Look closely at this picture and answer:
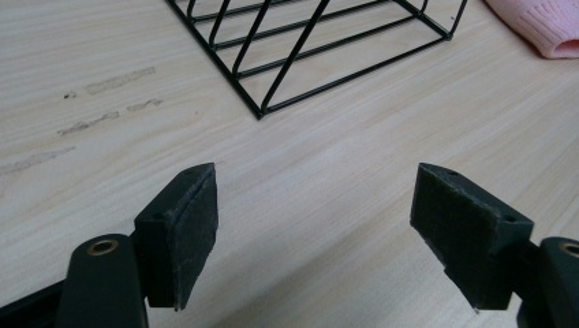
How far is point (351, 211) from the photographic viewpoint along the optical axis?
0.503 ft

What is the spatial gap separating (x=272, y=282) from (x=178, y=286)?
68 mm

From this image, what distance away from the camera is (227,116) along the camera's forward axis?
6.81 inches

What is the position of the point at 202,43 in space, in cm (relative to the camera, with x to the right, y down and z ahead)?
(-5.8, -8.1, 19.9)

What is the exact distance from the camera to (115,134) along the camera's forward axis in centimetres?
15.6

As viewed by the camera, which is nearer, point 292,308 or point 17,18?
point 292,308

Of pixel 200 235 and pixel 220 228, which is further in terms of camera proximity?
pixel 220 228

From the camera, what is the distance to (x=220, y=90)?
18.3 cm

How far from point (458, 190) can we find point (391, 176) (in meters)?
0.089

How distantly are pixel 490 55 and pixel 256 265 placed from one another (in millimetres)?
261

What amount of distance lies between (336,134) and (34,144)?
0.158 m

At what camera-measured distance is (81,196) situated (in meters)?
0.137

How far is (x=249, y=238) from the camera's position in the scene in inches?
5.43

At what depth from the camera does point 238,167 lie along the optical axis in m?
0.157

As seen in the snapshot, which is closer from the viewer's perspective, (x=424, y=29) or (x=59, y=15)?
(x=59, y=15)

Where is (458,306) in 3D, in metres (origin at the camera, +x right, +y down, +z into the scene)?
(0.078, 0.066, 0.136)

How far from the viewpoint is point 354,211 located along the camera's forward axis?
0.153 m

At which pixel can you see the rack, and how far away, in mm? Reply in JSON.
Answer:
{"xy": [321, 47], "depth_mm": 219}
